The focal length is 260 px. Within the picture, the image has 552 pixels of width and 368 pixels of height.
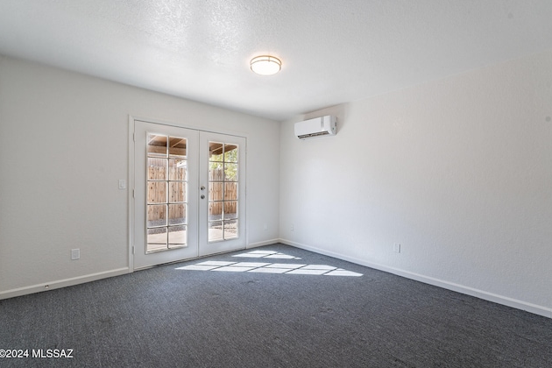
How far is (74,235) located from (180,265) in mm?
1395

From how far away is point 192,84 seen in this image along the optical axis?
3.52 meters

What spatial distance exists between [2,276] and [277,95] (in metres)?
3.83

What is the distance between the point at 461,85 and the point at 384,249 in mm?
2279

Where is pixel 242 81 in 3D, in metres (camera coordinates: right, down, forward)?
(-0.43, -1.32, 3.38)

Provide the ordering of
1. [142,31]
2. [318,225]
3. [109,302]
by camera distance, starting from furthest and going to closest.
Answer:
[318,225] → [109,302] → [142,31]

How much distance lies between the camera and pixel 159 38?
2.41 m

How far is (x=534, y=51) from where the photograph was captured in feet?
8.25

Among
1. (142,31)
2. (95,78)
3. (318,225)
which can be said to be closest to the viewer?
(142,31)

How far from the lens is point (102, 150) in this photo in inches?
132

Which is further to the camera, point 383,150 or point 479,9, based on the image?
point 383,150

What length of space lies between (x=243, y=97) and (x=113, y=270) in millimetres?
2985

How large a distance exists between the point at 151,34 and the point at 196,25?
0.47 m

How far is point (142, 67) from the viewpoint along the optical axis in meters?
3.03

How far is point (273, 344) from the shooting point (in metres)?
2.06

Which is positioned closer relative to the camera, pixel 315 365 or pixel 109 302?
pixel 315 365

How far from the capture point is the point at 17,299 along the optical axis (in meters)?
2.77

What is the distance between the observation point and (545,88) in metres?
2.51

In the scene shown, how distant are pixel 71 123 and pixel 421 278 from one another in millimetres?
4725

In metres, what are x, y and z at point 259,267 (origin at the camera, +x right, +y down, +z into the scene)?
(-0.24, 1.23, 3.89)

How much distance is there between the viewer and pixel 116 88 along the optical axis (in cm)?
347

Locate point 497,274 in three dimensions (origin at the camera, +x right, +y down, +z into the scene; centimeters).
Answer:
(235, 96, 279)

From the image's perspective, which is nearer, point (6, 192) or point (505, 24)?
point (505, 24)
